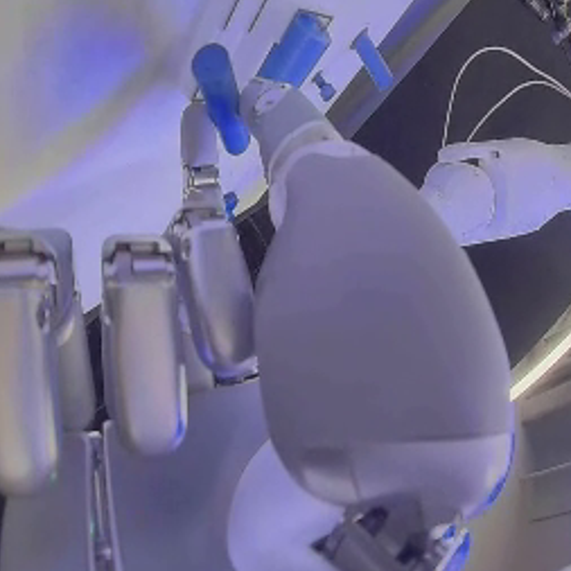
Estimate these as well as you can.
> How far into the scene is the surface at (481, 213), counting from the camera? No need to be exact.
0.35 m
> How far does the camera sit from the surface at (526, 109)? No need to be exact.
0.53 m
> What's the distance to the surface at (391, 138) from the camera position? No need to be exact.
0.73 m
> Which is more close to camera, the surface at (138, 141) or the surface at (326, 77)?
The surface at (138, 141)
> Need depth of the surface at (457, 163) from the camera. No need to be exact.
0.37 m
